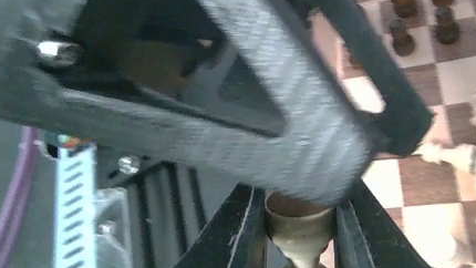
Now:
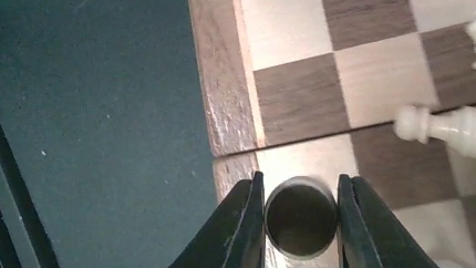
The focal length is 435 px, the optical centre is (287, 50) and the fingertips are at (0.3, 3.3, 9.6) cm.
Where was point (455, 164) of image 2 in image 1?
[459, 181]
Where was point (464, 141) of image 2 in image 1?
[459, 161]
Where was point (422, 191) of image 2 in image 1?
[437, 195]
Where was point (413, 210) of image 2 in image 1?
[430, 206]
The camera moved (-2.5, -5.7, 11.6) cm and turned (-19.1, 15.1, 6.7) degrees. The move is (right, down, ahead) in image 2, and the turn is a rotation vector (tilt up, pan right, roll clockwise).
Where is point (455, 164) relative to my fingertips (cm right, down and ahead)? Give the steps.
In image 1: (459, 181)
Lens distortion: small
Without the rotation = (459, 181) rotated by (19.1, -15.1, -6.7) degrees = (337, 16)
Parallax in y = 16 − 164 = -148 px
Pixels from centre = 16 − 50 = -34 px
Depth = (focal length × move down − pixels from centre × move ahead) ÷ parallax = (435 × (-5.7) − (-34) × 11.6) ÷ (-148) = (-2479.5 − (-394.4)) ÷ (-148) = -2085.1 ÷ (-148) = 14.1 cm
Right of the camera = (x − centre x) × depth ÷ focal length = (455 − 287) × 14.1 ÷ 435 = 5.4 cm
Down from the camera = (y − centre y) × depth ÷ focal length = (164 − 50) × 14.1 ÷ 435 = 3.7 cm
From the fingertips = (right, down, depth) − fingertips = (5.4, 3.7, 14.1) − (0.3, 3.3, 9.6) = (5.1, 0.4, 4.5) cm
Is that point where the fingertips would close? no
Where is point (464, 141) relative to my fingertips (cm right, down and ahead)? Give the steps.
In image 1: (459, 161)
Lens distortion: small
Without the rotation = (459, 161) rotated by (19.1, -15.1, -6.7) degrees = (336, -2)
Parallax in y = -2 − 141 = -143 px
Pixels from centre = -2 − 50 = -52 px
Depth = (focal length × move down − pixels from centre × move ahead) ÷ parallax = (435 × (-5.7) − (-52) × 11.6) ÷ (-143) = (-2479.5 − (-603.2)) ÷ (-143) = -1876.3 ÷ (-143) = 13.1 cm
Right of the camera = (x − centre x) × depth ÷ focal length = (464 − 287) × 13.1 ÷ 435 = 5.3 cm
Down from the camera = (y − centre y) × depth ÷ focal length = (141 − 50) × 13.1 ÷ 435 = 2.7 cm
From the fingertips = (right, down, depth) − fingertips = (5.3, 2.7, 13.1) − (0.3, 3.3, 9.6) = (5.0, -0.6, 3.5) cm
Is that point where the fingertips would close? no
